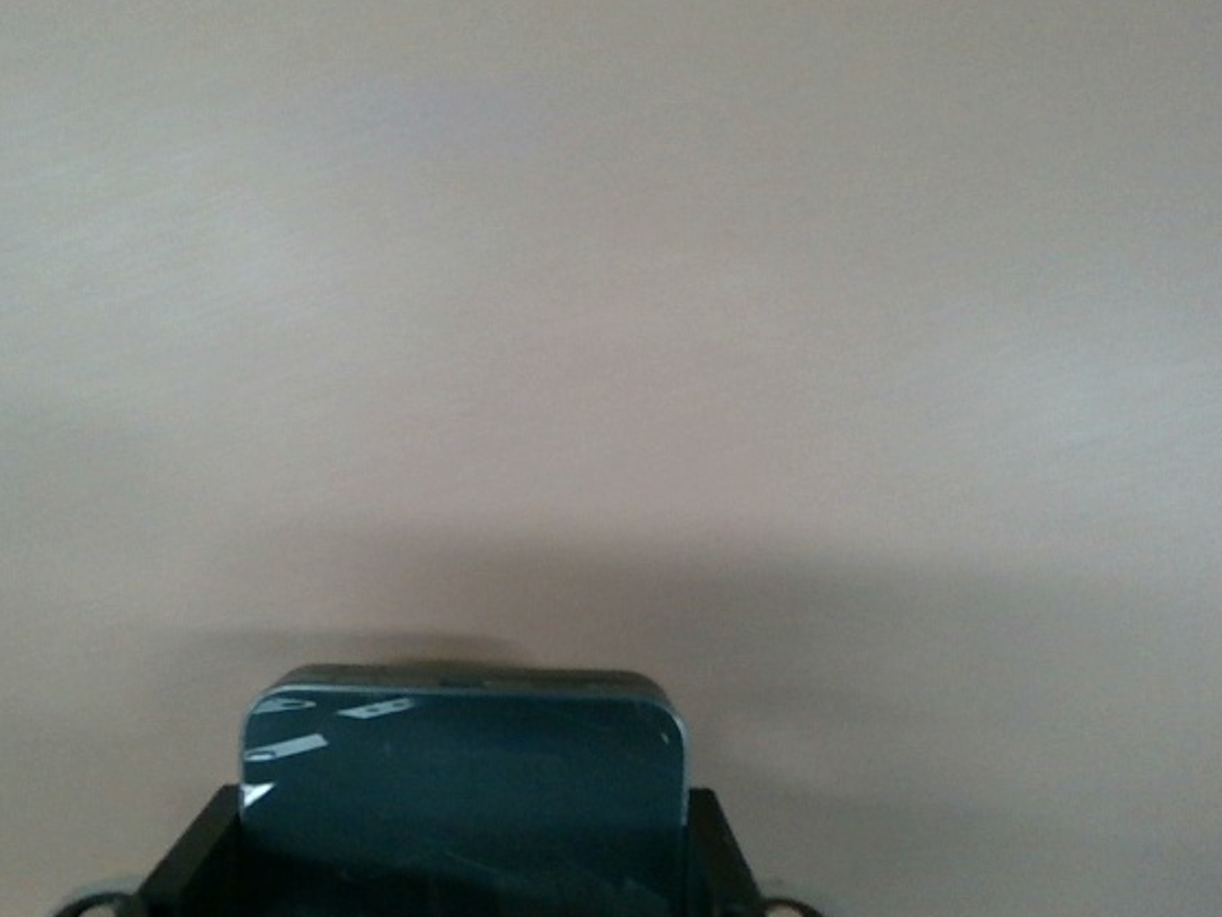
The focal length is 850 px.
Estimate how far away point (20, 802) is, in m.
0.181
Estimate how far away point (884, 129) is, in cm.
17.4
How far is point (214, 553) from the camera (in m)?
0.178
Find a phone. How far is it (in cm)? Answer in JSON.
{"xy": [463, 832], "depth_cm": 13.9}
